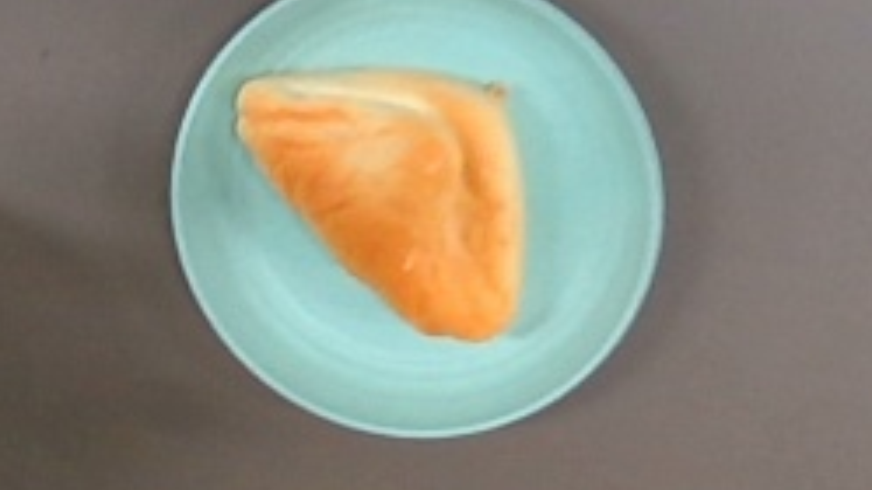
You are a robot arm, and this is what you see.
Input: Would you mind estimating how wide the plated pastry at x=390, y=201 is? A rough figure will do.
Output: About 9 centimetres.
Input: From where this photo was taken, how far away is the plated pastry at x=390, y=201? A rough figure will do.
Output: Somewhere near 52 centimetres.
